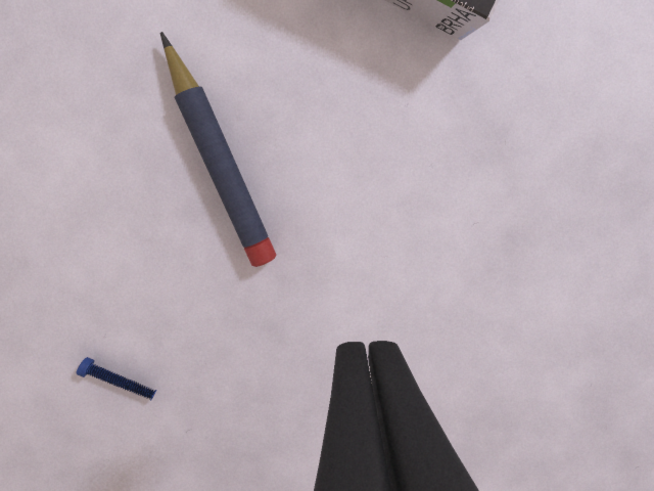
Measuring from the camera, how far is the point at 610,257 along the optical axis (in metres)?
0.222

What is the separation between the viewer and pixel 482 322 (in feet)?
0.740

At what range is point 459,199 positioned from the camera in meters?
0.209

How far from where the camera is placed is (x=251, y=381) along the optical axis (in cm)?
22.5

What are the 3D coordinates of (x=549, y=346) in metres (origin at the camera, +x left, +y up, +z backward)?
(-0.123, -0.056, -0.231)

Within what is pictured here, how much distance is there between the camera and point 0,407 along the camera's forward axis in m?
0.219

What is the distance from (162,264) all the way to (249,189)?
57 mm

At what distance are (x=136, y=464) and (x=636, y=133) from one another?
1.031ft

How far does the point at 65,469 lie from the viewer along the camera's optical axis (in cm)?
23.0

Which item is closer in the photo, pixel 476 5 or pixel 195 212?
pixel 476 5

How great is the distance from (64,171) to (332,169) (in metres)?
0.125

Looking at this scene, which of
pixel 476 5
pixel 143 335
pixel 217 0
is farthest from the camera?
pixel 143 335

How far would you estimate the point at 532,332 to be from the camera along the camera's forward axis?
0.229 m

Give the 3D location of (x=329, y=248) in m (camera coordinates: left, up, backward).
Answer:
(-0.001, -0.001, -0.211)

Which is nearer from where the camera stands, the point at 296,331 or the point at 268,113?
the point at 268,113

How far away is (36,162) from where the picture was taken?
19.3 centimetres

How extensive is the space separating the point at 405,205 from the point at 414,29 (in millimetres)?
80

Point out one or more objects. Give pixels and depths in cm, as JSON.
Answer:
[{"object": "bolt", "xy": [112, 378], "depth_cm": 21.3}, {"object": "marker", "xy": [219, 160], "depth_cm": 18.5}]
